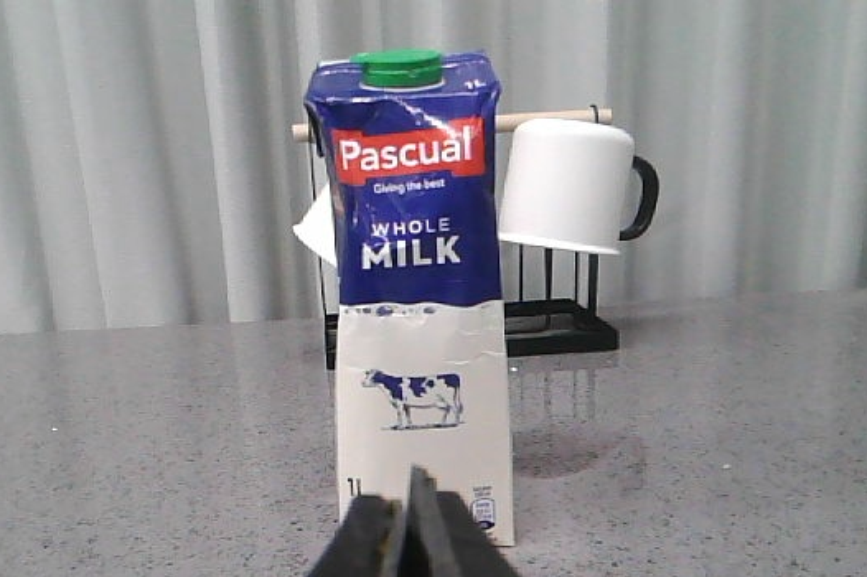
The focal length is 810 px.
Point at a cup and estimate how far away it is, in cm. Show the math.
Position in the image: (569, 165)
Edges: (572, 249), (590, 123)
Size in the image = sqrt((590 - 572)**2 + (249 - 123)**2) = 127 px
Real size ~ 8.6 cm
Depth = focal length * real size / size in the image = 810 * 8.6 / 127 = 54.9 cm
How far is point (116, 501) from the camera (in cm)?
41.2
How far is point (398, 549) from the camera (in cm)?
9.7
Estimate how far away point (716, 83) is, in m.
0.750
